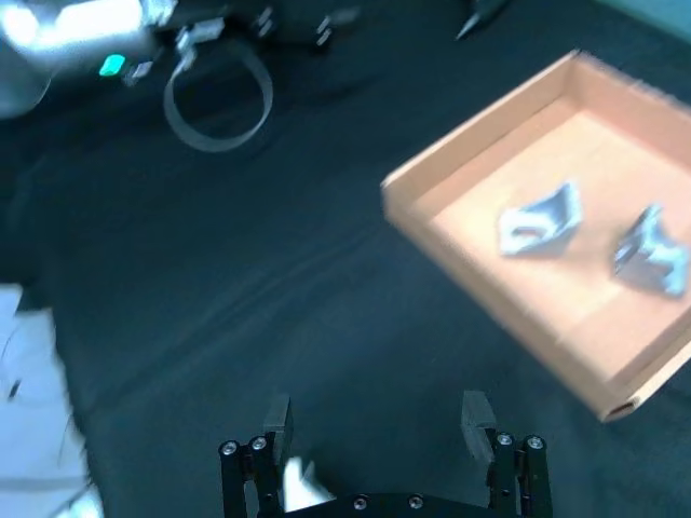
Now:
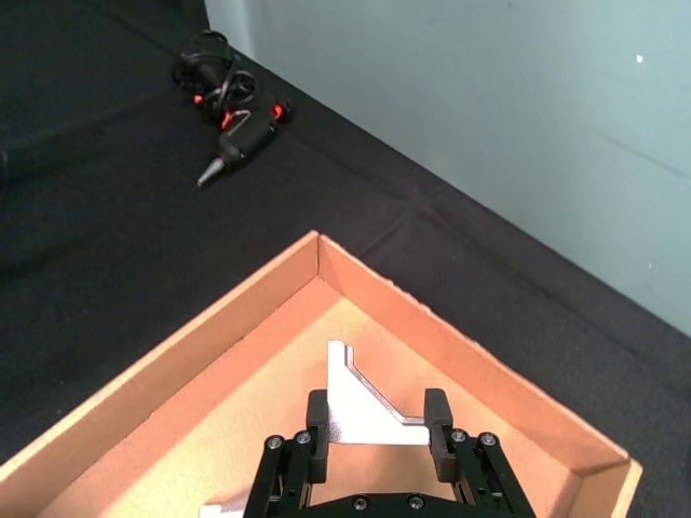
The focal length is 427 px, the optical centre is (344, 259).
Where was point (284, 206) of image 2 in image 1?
[523, 53]
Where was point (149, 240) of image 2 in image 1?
[424, 76]
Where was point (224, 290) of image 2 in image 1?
[485, 108]
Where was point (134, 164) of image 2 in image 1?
[399, 27]
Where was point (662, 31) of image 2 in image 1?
out of view
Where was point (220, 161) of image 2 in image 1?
[471, 19]
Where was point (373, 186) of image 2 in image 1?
[599, 36]
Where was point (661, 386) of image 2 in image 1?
out of view
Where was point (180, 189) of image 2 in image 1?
[439, 43]
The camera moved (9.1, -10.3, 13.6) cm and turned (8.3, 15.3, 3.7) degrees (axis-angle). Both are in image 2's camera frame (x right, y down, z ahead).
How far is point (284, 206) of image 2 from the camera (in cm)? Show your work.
Same point in image 1: (523, 53)
Lens distortion: small
Without the rotation = (523, 53) rotated by (-8.3, -15.3, -3.7) degrees = (384, 129)
Shift in x = 384 - 284 = 100 px
Pixels from centre = 384 - 344 = 40 px
Depth = (focal length × move right - pixels from centre × move ahead) / shift = (427 × 9.1 - 40 × 13.6) / 100 = (3885.7 - 544) / 100 = 3341.7 / 100 = 33.4 cm
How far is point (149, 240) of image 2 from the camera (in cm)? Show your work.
Same point in image 1: (424, 76)
Lens distortion: small
Without the rotation = (424, 76) rotated by (-8.3, -15.3, -3.7) degrees = (298, 146)
Shift in x = 298 - 149 = 149 px
Pixels from centre = 298 - 344 = -46 px
Depth = (focal length × move right - pixels from centre × move ahead) / shift = (427 × 9.1 - (-46) × 13.6) / 149 = (3885.7 - (-625.6)) / 149 = 4511.3 / 149 = 30.3 cm
